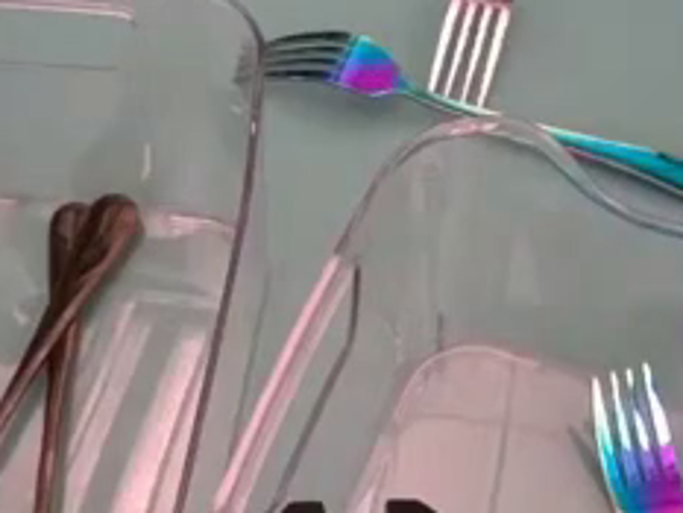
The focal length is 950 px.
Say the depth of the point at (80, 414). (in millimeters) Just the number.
331
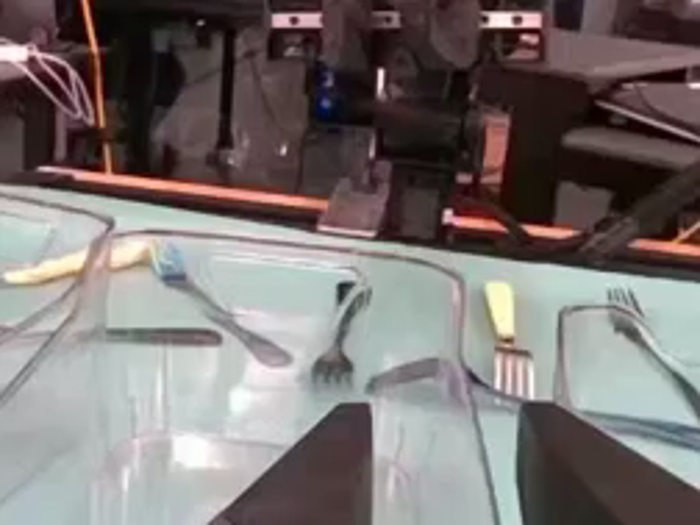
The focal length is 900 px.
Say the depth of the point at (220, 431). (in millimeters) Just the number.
472
